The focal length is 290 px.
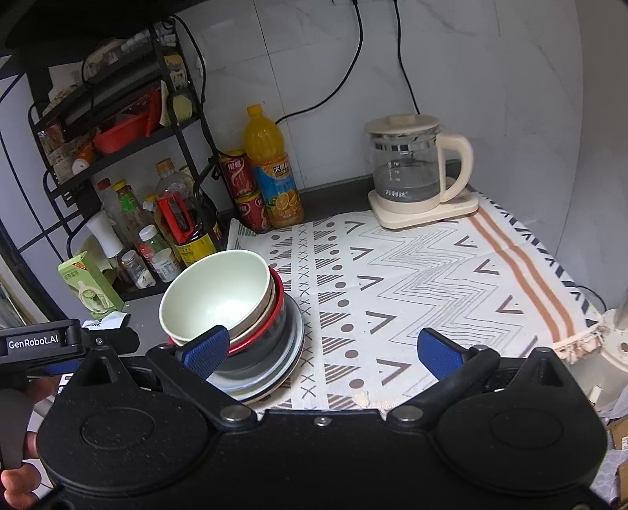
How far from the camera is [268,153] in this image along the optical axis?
56.8 cm

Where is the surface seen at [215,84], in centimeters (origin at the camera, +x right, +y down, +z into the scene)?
(-23.5, -38.6, 53.6)

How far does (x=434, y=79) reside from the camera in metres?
0.567

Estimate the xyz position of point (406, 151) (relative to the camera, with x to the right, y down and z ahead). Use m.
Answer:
(0.156, -0.195, 0.494)

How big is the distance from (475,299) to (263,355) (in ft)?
1.040

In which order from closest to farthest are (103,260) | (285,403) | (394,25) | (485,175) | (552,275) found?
(285,403) < (552,275) < (394,25) < (103,260) < (485,175)

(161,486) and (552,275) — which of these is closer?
(161,486)

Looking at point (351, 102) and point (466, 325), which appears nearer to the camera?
point (466, 325)

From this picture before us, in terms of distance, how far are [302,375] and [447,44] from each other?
75.3 centimetres

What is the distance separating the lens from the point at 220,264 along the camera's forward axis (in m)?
0.402

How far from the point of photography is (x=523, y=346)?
0.319 m

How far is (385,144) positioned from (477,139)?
0.367m

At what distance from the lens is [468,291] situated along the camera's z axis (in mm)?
414

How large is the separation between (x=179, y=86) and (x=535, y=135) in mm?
961

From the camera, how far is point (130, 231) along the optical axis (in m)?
0.558

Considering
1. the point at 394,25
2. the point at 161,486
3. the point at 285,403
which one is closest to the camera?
the point at 161,486

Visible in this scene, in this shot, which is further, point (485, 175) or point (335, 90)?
point (485, 175)

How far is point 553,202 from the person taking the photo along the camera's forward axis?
811mm

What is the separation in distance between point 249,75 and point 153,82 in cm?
21.7

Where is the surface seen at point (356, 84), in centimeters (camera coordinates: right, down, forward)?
(7.9, -39.2, 57.2)

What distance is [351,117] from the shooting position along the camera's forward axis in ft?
2.039

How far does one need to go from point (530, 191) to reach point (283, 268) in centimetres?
83.9

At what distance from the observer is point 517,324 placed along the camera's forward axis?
1.135 feet
